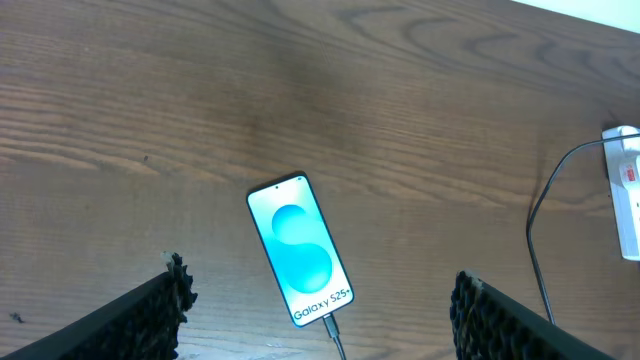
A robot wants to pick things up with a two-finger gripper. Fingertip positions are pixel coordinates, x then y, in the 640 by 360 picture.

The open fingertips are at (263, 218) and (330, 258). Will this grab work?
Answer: No

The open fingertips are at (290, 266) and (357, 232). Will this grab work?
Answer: No

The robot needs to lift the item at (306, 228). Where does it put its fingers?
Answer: [[264, 264], [335, 233]]

